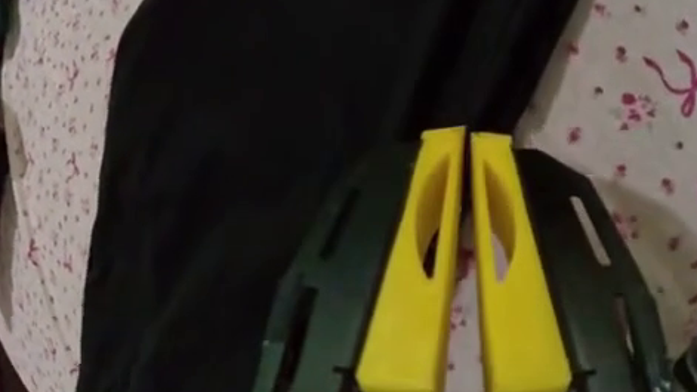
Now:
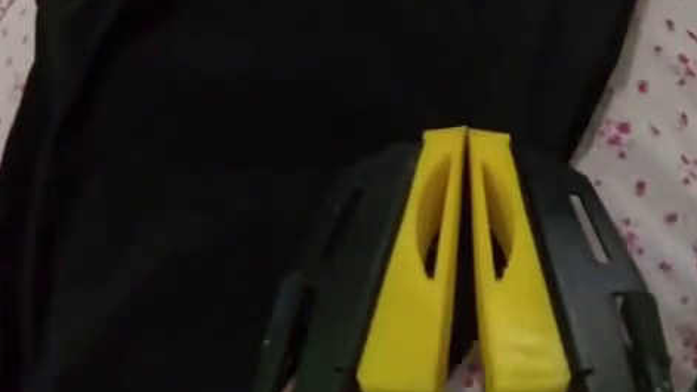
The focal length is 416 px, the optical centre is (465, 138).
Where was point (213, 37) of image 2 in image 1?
[204, 118]
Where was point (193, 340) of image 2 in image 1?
[221, 339]
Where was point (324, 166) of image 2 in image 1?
[283, 226]
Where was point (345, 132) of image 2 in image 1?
[295, 199]
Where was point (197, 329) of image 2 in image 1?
[223, 332]
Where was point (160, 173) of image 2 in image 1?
[188, 224]
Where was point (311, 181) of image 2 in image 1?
[276, 237]
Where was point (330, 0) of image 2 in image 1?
[277, 80]
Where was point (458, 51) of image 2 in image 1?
[373, 124]
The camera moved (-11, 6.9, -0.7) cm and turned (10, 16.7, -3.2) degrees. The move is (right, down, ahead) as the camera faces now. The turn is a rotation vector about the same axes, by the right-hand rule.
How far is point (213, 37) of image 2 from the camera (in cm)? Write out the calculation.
Same point in image 1: (204, 118)
Lens distortion: too large to triangulate
Depth ~ 20.0 cm
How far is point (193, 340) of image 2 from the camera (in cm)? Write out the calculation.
Same point in image 1: (221, 339)
Lens distortion: too large to triangulate
Depth ~ 16.7 cm
